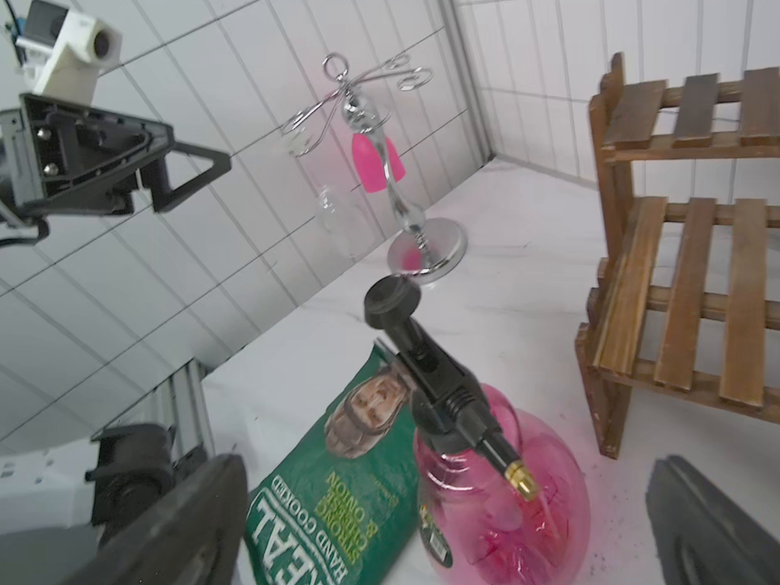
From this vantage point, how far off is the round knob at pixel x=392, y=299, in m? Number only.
0.227
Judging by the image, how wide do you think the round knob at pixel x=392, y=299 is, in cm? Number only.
3.1
